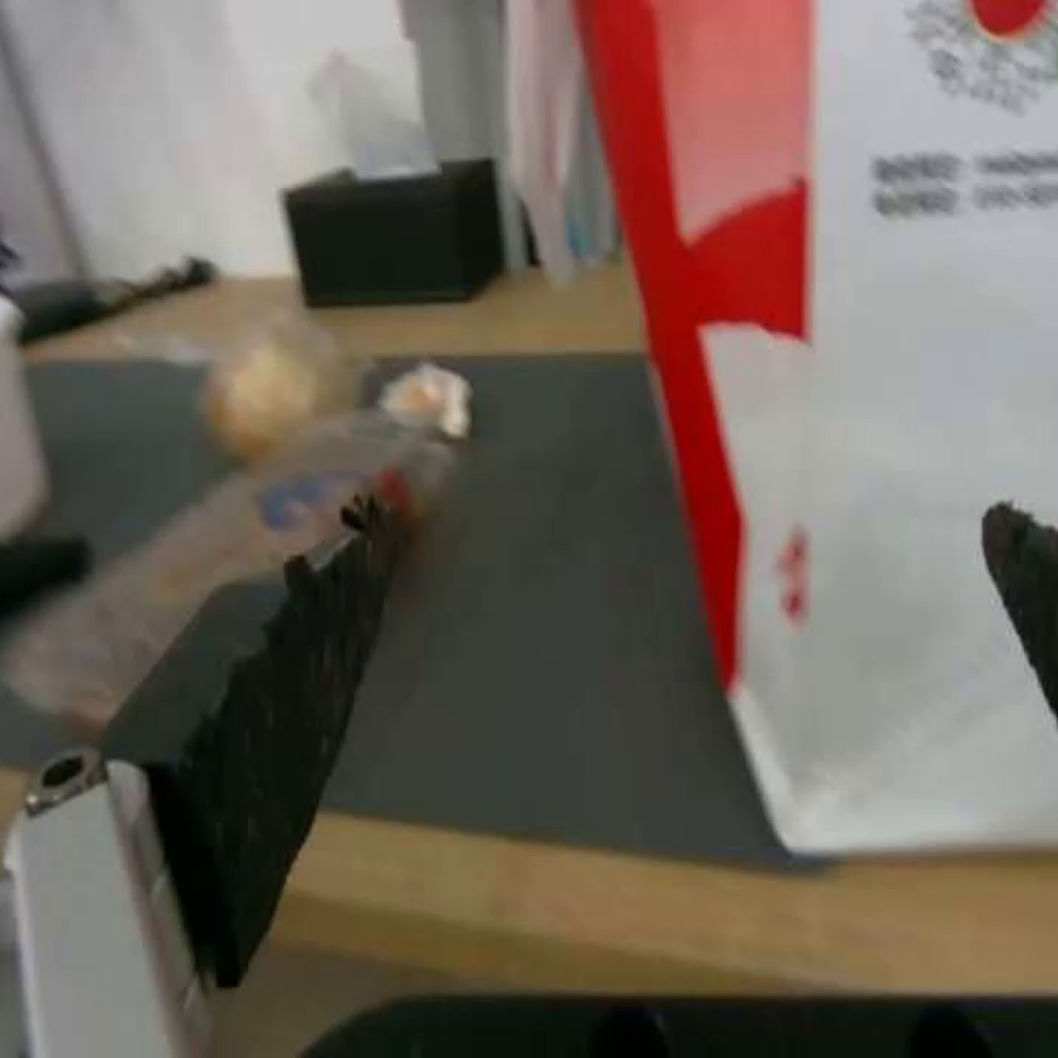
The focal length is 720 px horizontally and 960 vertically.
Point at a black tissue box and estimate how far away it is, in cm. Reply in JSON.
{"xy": [398, 240], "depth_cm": 76.3}
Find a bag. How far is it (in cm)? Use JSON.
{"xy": [972, 254], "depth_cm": 17.5}
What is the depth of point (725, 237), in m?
0.199
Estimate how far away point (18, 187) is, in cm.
96.3
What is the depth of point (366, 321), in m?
0.751
